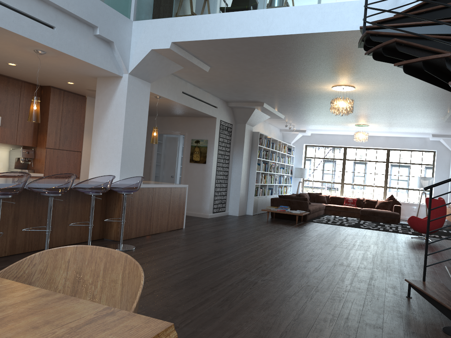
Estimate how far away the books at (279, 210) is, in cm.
1041.7
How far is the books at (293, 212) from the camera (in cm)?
1025.0
